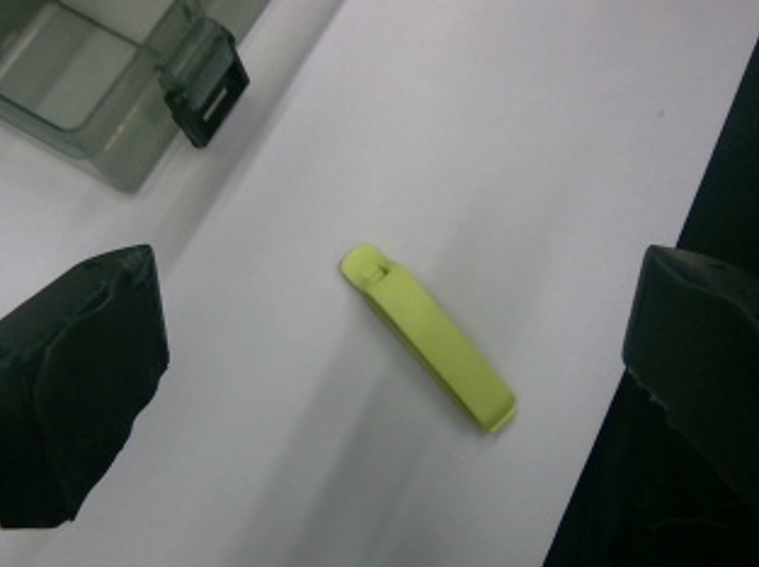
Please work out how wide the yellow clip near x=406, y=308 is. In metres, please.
0.014 metres.
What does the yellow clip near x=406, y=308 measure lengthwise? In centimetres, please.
6.8 centimetres.
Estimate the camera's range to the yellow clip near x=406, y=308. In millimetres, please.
151 millimetres.
